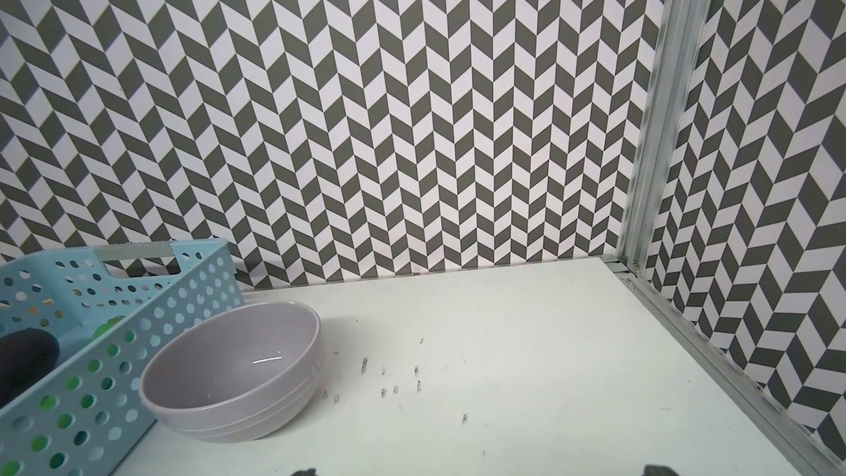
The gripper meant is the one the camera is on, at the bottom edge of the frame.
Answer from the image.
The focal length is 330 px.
Relative to my fingertips, how far to the side is the grey bowl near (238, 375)?
Answer:
19.4 cm left.
How much farther forward along the gripper's axis is the grey bowl than the fingertips?
Answer:
17.3 cm.
